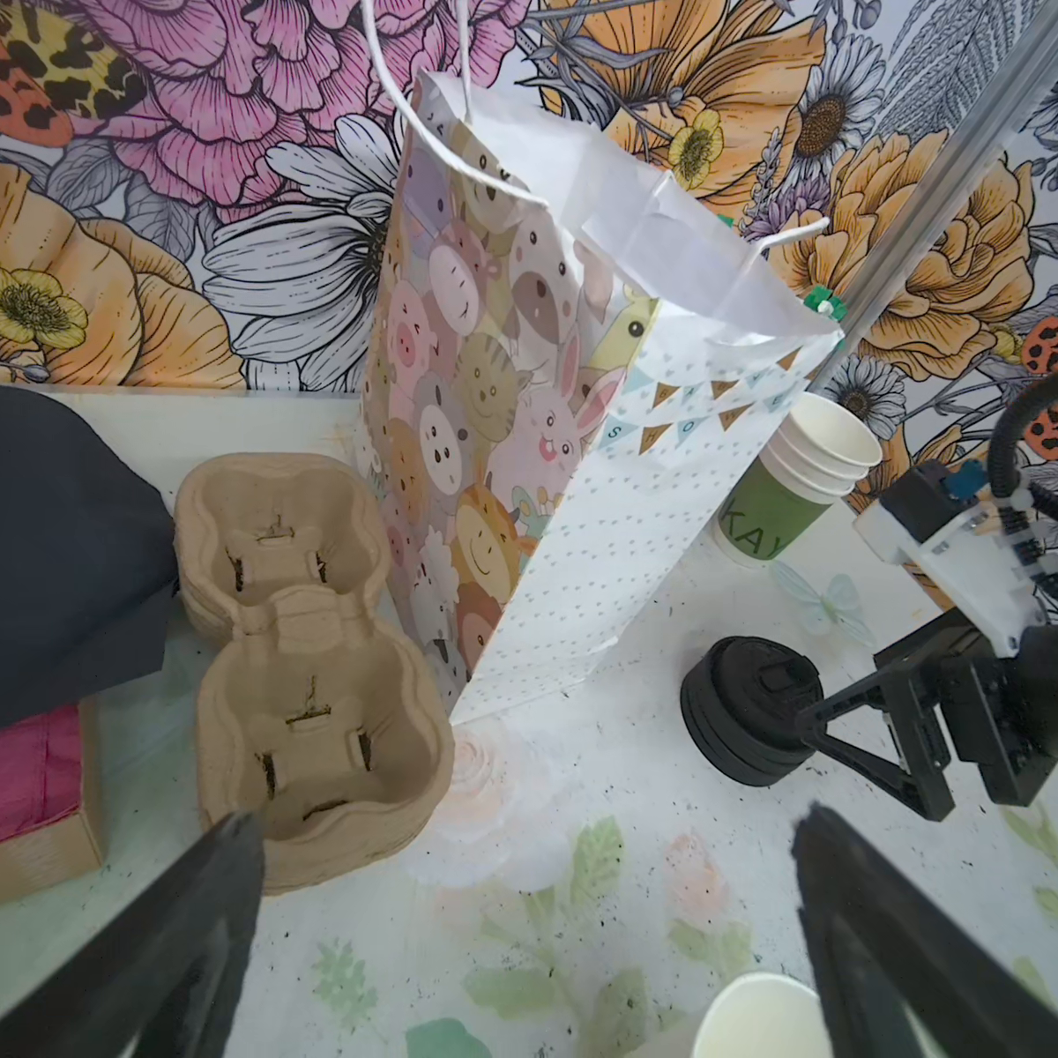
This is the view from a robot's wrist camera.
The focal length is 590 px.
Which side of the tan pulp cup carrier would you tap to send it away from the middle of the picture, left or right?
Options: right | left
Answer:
right
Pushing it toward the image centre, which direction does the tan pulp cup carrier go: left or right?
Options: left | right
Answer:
right
